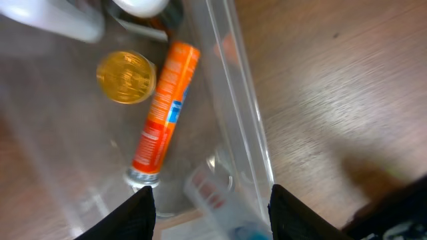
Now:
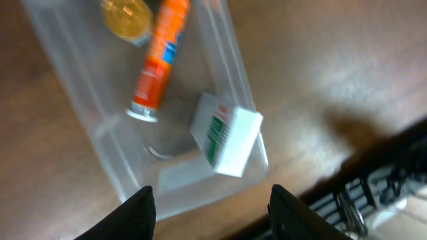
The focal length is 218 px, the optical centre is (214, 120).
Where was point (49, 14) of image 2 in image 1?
[31, 62]
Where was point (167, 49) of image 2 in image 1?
[172, 108]
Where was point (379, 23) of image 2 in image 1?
[402, 68]
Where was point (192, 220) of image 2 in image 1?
out of view
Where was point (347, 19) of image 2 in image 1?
[370, 65]
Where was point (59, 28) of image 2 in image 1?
[44, 78]
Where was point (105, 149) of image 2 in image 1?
[98, 210]
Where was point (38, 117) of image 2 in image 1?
[18, 178]
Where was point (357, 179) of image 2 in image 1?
[372, 235]
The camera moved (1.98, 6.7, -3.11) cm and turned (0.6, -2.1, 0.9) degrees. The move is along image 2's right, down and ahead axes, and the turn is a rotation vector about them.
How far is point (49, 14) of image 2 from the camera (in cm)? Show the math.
In image 1: (31, 62)
Lens distortion: small
With the camera's turn undone = (31, 62) rotated by (-0.6, 2.1, -0.9) degrees = (44, 69)
Shift in y = 69 - 14 = 55 px
Pixels from centre = 69 - 120 = -51 px
Depth = (focal length * move down - pixels from centre * move ahead) / shift = (218 * 6.7 - (-51) * (-3.11)) / 55 = (1460.6 - 158.61) / 55 = 1301.99 / 55 = 23.7 cm
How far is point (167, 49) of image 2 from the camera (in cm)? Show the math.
In image 1: (172, 108)
Lens distortion: small
With the camera's turn undone = (172, 108) rotated by (-0.6, 2.1, -0.9) degrees = (180, 111)
Shift in y = 111 - 49 = 62 px
Pixels from centre = 111 - 120 = -9 px
Depth = (focal length * move down - pixels from centre * move ahead) / shift = (218 * 6.7 - (-9) * (-3.11)) / 62 = (1460.6 - 27.99) / 62 = 1432.61 / 62 = 23.1 cm
